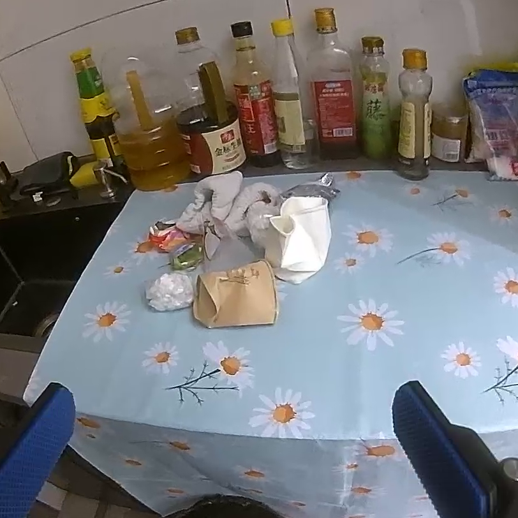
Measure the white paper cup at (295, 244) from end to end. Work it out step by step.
True span: about 9.8 cm
Opposite edges: (288, 281), (305, 196)
Span in pixels = sqrt((305 - 288)^2 + (281 - 196)^2) = 87 px
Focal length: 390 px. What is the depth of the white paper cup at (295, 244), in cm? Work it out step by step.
Depth = focal length * true span / span in pixels = 390 * 9.8 / 87 = 43.9 cm
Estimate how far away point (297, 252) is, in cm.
41.2
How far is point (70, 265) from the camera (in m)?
0.81
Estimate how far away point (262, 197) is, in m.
0.52
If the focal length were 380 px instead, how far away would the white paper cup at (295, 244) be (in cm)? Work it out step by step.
Depth = focal length * true span / span in pixels = 380 * 9.8 / 87 = 42.8 cm
